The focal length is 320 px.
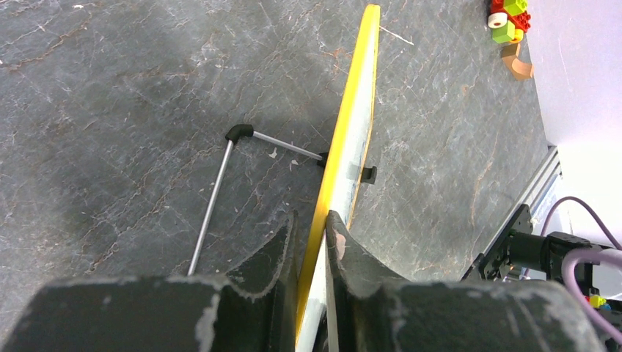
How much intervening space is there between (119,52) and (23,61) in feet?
0.180

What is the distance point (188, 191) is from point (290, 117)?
0.394 feet

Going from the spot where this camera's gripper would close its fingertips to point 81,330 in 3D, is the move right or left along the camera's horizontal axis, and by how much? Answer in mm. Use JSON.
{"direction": "left", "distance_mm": 21}

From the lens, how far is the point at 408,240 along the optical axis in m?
0.433

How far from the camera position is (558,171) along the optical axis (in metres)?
0.753

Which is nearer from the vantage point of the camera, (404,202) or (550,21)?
(404,202)

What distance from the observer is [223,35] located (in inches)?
10.78

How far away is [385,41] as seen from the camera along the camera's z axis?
0.389 meters

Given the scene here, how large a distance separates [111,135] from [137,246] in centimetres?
8.6

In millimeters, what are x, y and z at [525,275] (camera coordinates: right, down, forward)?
(408, 192, 612)

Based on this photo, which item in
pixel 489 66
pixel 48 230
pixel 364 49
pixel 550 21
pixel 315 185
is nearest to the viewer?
pixel 364 49

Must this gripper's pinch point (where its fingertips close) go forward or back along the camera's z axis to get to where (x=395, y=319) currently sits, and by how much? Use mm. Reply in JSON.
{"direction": "back", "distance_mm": 115}

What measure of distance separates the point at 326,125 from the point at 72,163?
223 millimetres

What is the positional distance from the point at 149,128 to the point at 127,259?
10.2 centimetres

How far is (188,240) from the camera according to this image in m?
0.265

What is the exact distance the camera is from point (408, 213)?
1.413 feet

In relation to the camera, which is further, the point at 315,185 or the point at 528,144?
the point at 528,144

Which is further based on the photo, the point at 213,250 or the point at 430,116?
the point at 430,116

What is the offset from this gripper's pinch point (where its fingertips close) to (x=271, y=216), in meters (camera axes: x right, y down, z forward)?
(-0.042, 0.020, 0.159)

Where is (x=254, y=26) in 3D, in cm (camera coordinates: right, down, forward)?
(-5.6, -13.8, 29.0)

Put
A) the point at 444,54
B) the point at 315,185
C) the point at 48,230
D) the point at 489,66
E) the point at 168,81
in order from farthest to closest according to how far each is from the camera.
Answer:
the point at 489,66
the point at 444,54
the point at 315,185
the point at 168,81
the point at 48,230

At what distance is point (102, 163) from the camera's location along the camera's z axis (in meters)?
0.227

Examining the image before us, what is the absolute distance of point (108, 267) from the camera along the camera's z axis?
0.764ft

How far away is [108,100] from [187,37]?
0.260 feet

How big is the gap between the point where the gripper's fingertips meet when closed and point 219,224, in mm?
157

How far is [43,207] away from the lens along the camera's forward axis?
0.688 ft

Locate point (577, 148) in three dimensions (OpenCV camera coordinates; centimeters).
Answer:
(58.7, -6.4, 70.4)
